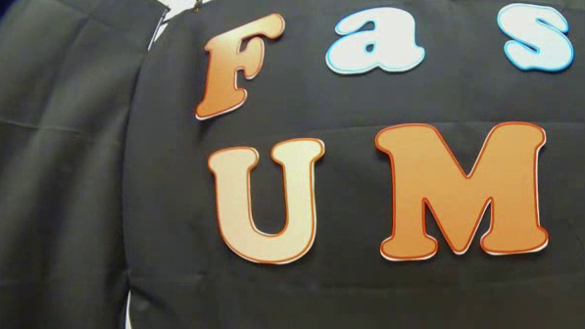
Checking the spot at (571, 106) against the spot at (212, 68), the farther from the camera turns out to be the spot at (212, 68).
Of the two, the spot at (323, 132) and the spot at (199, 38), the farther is the spot at (199, 38).
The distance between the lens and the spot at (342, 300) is 65.5 centimetres.
